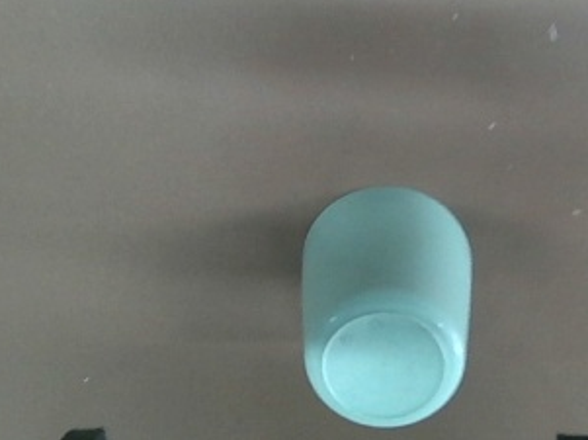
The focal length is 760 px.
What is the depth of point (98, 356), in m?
0.358
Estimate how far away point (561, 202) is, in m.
0.332
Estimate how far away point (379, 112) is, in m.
0.318
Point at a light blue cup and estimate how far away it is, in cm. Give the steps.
Location: (387, 253)
Endpoints: (303, 308), (469, 308)
Size in the image = 469 − 303 = 166 px
Actual size ≈ 6.3 cm
Distance = focal length × actual size ÷ size in the image = 760 × 6.3 ÷ 166 = 28.8 cm
